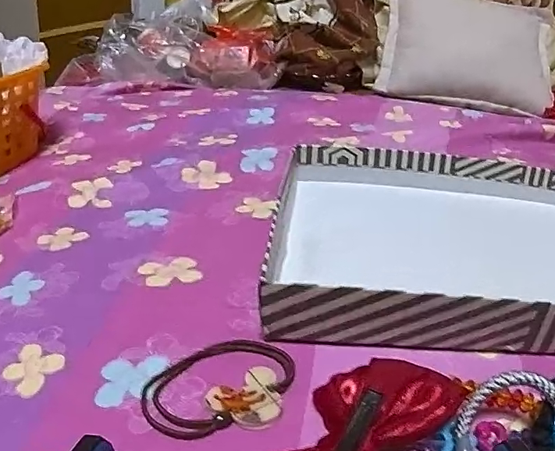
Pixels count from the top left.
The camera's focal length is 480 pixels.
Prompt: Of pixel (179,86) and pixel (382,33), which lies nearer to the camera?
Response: pixel (179,86)

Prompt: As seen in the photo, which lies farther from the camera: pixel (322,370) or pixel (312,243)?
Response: pixel (312,243)

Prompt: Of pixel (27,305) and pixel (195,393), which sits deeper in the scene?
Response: pixel (27,305)

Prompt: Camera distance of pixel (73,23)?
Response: 130.1 cm

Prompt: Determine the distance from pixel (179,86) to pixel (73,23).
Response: 70.2 cm

